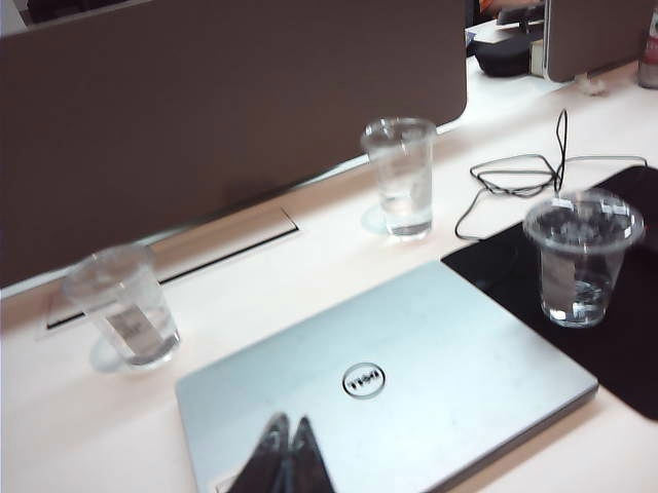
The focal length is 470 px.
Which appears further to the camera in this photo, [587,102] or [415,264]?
[587,102]

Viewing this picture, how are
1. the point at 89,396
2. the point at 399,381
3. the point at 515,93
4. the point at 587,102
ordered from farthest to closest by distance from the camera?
1. the point at 515,93
2. the point at 587,102
3. the point at 89,396
4. the point at 399,381

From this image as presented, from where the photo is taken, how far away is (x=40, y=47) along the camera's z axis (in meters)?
0.595

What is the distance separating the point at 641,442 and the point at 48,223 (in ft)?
2.547

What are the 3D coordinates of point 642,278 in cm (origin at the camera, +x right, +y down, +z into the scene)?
(32.2, 3.3, 49.7)

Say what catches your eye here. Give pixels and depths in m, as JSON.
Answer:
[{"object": "laptop", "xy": [397, 385], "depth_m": 0.425}]

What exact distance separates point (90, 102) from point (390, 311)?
50.2cm

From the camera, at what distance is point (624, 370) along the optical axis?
16.16 inches

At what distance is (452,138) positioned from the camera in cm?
91.0

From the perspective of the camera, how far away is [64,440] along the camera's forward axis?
475 millimetres

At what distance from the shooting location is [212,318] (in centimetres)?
59.1

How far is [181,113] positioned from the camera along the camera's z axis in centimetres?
70.5

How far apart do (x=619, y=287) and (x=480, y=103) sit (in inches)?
25.68

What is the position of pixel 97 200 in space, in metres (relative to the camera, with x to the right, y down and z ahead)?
(-0.369, -0.072, 0.720)

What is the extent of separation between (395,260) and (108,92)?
18.08 inches

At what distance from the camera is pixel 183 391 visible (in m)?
0.470

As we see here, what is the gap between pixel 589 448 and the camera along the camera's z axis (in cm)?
36.3

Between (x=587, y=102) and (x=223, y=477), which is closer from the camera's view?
(x=223, y=477)
